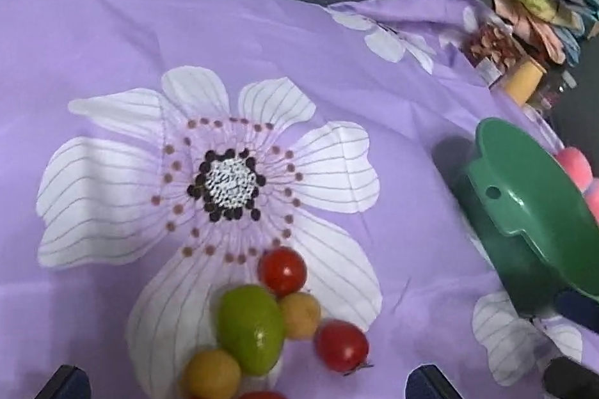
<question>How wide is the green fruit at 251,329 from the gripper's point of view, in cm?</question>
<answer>3.3 centimeters.</answer>
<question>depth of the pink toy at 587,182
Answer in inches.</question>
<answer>20.0 inches.</answer>
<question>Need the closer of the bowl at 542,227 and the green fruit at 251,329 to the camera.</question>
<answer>The green fruit.</answer>
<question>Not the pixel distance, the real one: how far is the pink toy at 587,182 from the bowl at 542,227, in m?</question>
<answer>0.322 meters.</answer>
